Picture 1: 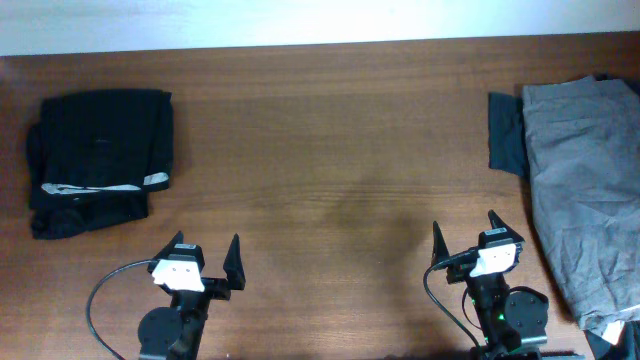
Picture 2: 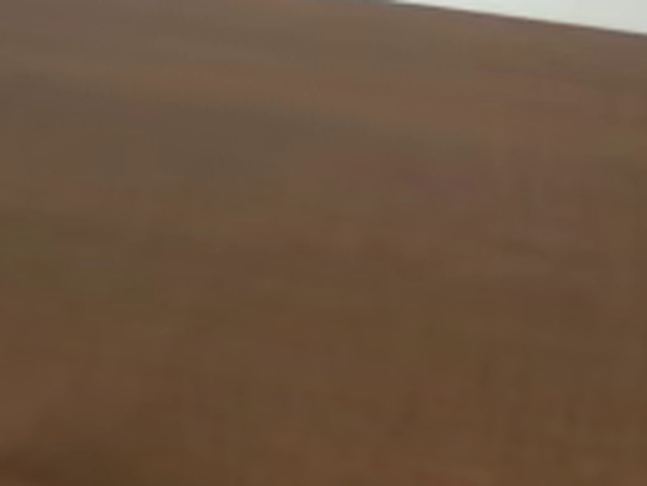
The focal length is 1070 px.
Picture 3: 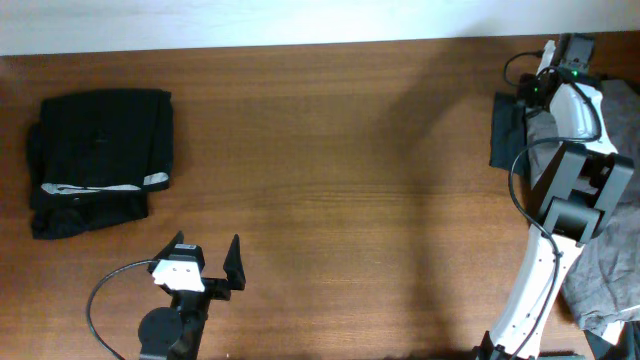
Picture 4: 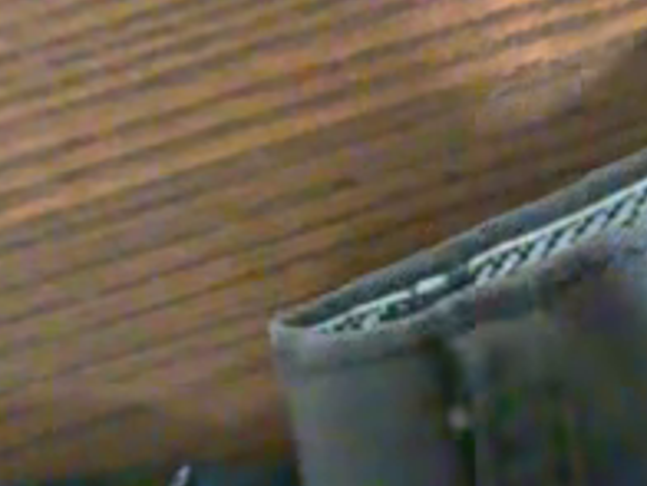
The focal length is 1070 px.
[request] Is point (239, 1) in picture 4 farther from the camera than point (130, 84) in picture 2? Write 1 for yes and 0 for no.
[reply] 0
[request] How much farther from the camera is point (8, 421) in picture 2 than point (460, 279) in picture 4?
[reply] 25.3 centimetres
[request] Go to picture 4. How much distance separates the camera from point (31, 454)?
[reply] 11.7 centimetres
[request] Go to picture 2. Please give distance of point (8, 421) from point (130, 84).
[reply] 22.4 centimetres
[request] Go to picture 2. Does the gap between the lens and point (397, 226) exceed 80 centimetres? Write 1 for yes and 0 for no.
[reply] 0
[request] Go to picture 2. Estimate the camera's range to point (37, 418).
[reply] 35.4 centimetres
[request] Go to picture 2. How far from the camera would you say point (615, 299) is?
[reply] 39.8 centimetres
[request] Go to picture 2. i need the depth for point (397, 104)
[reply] 52.1 centimetres
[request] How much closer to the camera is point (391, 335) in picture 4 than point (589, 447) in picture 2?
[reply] 23.8 centimetres
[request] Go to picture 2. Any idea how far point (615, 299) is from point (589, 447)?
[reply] 7.8 centimetres
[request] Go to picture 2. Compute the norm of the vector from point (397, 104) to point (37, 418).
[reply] 24.1 centimetres
